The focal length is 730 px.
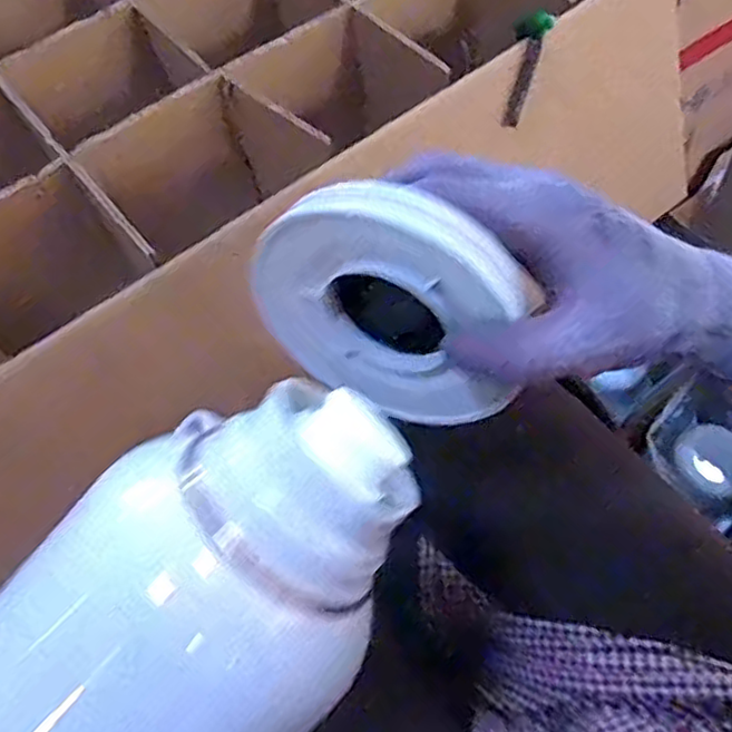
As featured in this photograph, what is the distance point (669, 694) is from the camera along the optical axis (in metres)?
0.428

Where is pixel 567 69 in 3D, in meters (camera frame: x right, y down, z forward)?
(0.166, -0.244, 0.575)

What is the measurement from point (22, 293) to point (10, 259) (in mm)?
27

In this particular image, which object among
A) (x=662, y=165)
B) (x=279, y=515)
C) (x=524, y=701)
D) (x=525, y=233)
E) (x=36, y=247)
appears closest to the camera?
(x=279, y=515)

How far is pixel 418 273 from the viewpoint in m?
0.291

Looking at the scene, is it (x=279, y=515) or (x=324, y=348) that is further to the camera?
(x=324, y=348)

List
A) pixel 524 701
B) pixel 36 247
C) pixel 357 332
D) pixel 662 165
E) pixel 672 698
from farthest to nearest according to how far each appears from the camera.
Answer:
pixel 662 165
pixel 36 247
pixel 524 701
pixel 672 698
pixel 357 332

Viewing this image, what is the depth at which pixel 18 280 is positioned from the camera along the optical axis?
54.4 cm

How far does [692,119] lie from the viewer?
73.3cm

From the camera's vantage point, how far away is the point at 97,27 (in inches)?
20.98

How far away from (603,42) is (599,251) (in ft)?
1.216

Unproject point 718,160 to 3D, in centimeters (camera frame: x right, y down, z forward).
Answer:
(39.4, -22.9, 78.1)

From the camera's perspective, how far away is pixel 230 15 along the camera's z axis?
55.4cm

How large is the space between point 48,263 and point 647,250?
1.424ft

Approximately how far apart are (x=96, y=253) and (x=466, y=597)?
0.367 meters

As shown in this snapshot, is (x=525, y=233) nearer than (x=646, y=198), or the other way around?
(x=525, y=233)

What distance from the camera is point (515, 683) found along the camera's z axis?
0.477m

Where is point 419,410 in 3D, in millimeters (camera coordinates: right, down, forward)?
(26, 21, 352)

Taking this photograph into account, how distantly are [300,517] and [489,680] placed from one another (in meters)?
0.296

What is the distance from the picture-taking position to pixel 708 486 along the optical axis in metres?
0.696

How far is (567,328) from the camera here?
27.7 cm

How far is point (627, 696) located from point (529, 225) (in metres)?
0.310

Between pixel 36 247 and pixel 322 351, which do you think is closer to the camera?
pixel 322 351
